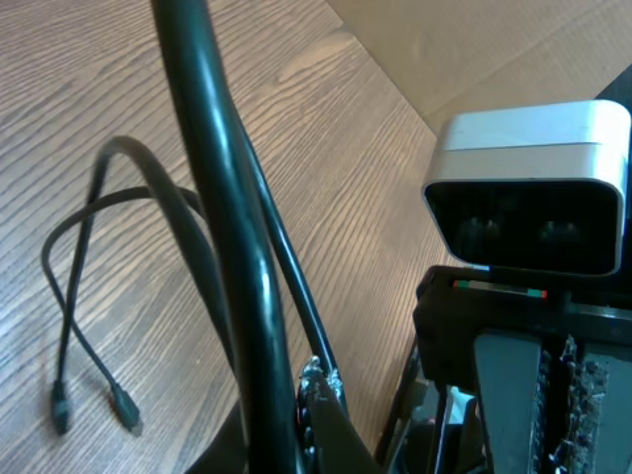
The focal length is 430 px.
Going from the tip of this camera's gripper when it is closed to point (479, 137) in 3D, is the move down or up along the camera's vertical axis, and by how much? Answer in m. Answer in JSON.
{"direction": "up", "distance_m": 0.058}

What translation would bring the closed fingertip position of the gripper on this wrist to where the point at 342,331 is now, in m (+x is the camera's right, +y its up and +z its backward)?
(0.036, -0.075, -0.404)

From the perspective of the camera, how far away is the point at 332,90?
25.82 inches

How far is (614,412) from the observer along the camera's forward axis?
10.7 cm

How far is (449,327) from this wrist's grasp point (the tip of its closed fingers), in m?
0.072

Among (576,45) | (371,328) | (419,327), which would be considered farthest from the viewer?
(576,45)

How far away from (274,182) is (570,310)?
1.350 ft

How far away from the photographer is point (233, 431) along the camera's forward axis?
64 millimetres

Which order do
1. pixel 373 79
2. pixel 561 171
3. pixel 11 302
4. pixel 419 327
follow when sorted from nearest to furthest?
pixel 561 171 → pixel 419 327 → pixel 11 302 → pixel 373 79

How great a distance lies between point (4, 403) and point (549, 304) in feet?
1.091

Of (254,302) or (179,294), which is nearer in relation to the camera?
(254,302)

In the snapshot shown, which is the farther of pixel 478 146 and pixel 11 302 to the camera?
pixel 11 302

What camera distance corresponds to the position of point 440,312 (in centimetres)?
14.6

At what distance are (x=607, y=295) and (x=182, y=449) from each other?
0.329 metres

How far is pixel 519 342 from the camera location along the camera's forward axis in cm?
12.8

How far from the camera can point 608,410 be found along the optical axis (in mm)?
107

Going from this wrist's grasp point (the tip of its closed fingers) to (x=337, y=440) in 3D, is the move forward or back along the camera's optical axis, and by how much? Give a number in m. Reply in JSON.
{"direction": "back", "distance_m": 0.033}

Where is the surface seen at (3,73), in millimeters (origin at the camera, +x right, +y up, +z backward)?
(-269, 141, -353)

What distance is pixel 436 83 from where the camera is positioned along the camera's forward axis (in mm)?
755

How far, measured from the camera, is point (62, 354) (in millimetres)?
309

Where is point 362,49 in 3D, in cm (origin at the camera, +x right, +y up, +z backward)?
(8.2, 33.1, -75.8)

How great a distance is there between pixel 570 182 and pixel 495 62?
70.3 centimetres

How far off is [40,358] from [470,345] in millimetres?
302

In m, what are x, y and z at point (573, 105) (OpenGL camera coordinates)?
(0.057, 0.029, -0.096)

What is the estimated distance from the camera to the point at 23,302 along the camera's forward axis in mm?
306

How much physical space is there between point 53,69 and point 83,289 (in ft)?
0.691

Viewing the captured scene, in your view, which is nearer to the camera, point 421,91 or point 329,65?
point 329,65
